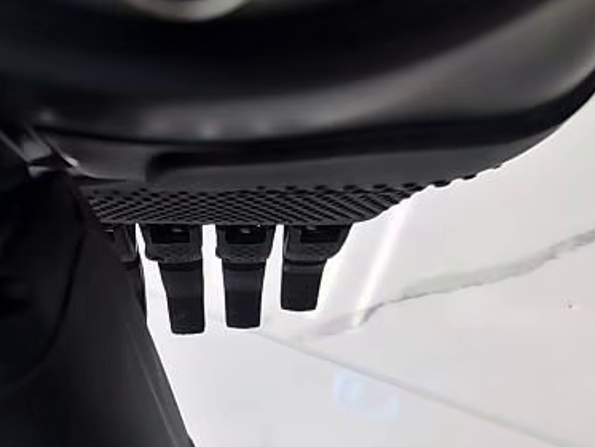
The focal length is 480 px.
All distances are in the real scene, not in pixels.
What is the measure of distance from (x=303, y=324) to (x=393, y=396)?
0.105m

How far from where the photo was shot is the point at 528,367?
38.2 centimetres

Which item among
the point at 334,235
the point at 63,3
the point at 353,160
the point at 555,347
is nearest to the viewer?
the point at 63,3

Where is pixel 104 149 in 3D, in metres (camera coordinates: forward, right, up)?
(0.059, -0.024, 0.009)

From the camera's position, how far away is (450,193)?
1.425ft

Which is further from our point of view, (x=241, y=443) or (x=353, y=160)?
(x=241, y=443)

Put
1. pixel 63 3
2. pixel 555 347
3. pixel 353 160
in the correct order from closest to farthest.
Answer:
pixel 63 3
pixel 353 160
pixel 555 347

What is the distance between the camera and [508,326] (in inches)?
15.51

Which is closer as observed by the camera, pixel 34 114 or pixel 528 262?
pixel 34 114

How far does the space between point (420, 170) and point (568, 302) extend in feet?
1.186

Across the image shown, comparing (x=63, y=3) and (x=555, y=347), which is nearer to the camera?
(x=63, y=3)

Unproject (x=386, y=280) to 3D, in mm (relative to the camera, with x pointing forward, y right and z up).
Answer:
(444, 78, -52)

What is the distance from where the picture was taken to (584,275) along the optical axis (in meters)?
0.381

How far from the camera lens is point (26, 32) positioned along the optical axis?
4.7 centimetres

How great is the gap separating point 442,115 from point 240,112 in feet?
0.084

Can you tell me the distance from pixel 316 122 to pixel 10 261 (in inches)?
1.52

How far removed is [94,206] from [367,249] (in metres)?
0.394

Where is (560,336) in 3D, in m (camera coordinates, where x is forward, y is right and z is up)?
(0.378, 0.190, -0.084)

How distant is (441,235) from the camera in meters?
0.431

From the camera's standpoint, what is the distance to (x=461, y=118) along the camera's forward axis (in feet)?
0.218

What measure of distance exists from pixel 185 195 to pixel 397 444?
39.9 centimetres

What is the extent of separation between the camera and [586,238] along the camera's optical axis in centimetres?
38.5

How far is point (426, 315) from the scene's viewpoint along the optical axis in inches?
16.61
